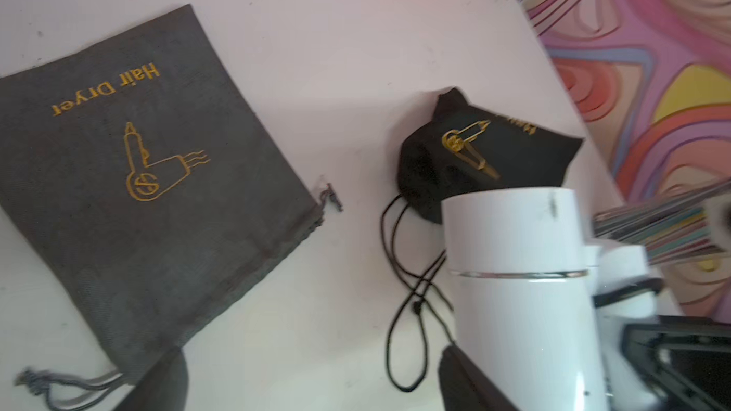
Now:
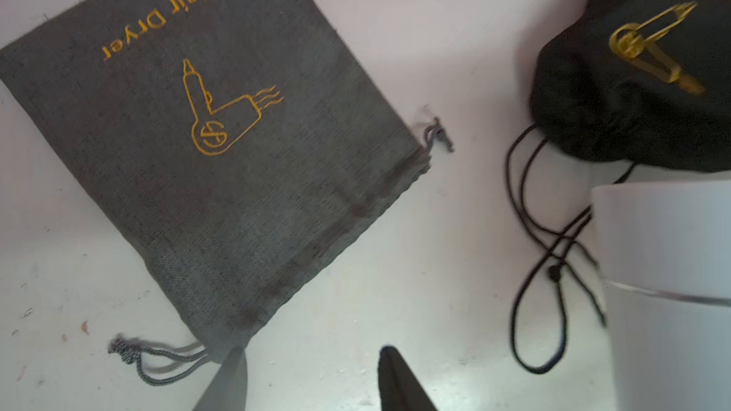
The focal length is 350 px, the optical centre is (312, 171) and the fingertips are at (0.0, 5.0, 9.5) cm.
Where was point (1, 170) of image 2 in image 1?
out of view
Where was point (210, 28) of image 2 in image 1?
[152, 101]
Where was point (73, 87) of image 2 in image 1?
[19, 135]
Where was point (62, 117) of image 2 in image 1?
[5, 159]
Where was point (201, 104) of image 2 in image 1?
[138, 158]
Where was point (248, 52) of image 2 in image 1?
[182, 122]
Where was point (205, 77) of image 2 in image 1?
[144, 138]
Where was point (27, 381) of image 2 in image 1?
out of view
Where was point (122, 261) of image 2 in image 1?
[42, 294]
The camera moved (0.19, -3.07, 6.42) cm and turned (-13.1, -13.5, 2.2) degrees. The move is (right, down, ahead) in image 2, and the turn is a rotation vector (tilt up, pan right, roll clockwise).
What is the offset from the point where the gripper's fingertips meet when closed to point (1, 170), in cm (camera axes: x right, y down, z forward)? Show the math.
Match in image 1: out of view, so can't triangulate
Depth ≈ 22.8 cm
Right of the camera ≈ -20.4 cm
Down from the camera ≈ 0.0 cm
Offset = (right, down, depth) − fingertips = (-20.4, 0.0, 22.8) − (0.0, 5.0, 9.5) = (-20.4, -5.0, 13.3) cm
Between the fingers? no
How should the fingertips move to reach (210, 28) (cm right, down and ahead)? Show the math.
Match in image 1: (152, 101)
Lens distortion: small
Without the rotation = (152, 101) rotated by (13.1, 13.5, -2.2) degrees = (232, 26)
Shift in x = 232 − 210 = 22 px
Pixels from centre = 232 − 312 = -80 px
Depth = (focal length × move right − pixels from centre × move ahead) / shift = (350 × 0.19 − (-80) × 6.42) / 22 = (66.5 − (-513.6)) / 22 = 580.1 / 22 = 26.4 cm
Right of the camera ≈ -7.7 cm
Down from the camera ≈ -10.1 cm
Offset = (right, down, depth) − fingertips = (-7.7, -10.1, 26.4) − (0.0, 5.0, 9.5) = (-7.7, -15.1, 16.9) cm
Between the fingers? no
